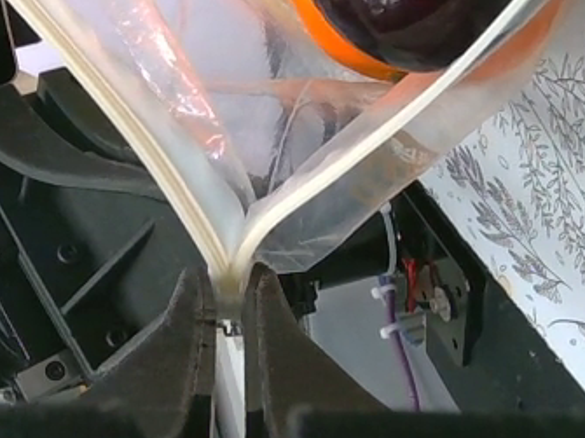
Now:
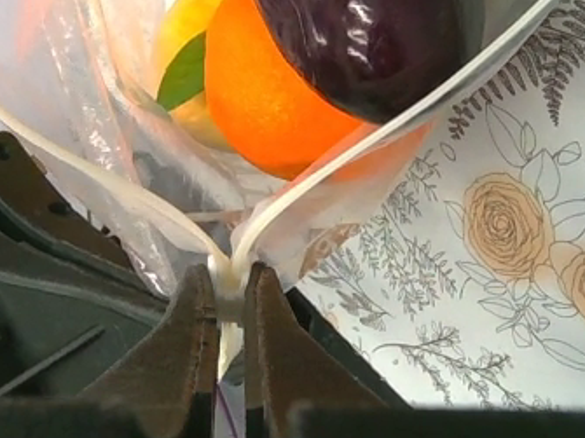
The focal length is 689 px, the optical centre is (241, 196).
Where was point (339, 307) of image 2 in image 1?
[512, 271]
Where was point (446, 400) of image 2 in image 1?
out of view
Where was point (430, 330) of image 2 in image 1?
out of view
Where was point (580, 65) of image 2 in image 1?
out of view
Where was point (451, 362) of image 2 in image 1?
out of view
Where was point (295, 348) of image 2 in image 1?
on the gripper
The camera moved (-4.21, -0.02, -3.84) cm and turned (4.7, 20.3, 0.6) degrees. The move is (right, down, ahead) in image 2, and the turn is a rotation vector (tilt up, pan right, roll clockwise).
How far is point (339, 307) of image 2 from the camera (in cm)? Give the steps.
Match in image 1: (512, 271)
Lens distortion: small
Corrected for the turn = (512, 271) rotated by (-4.7, -20.3, -0.6) degrees = (258, 321)
Disparity in x = 258 - 339 = -81 px
Pixels from centre = 258 - 241 = 17 px
Depth = (focal length * move right - pixels from centre * move ahead) / disparity = (689 * (-4.21) - 17 * (-3.84)) / (-81) = (-2900.69 - (-65.28)) / (-81) = -2835.41 / (-81) = 35.0 cm
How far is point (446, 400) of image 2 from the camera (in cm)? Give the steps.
Match in image 1: out of view, so can't triangulate
Depth ~ 29.7 cm
